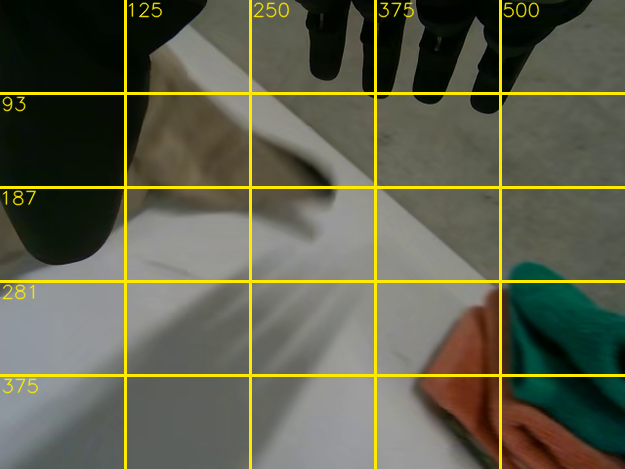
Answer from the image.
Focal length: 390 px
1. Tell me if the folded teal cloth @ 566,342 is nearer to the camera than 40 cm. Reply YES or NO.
YES
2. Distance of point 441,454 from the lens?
28.7 cm
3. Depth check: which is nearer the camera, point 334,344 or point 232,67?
Point 334,344
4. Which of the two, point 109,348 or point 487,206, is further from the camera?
Point 487,206
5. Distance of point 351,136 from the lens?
71.6 cm
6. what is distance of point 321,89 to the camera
71.5 cm
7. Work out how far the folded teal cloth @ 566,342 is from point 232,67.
70.2 cm
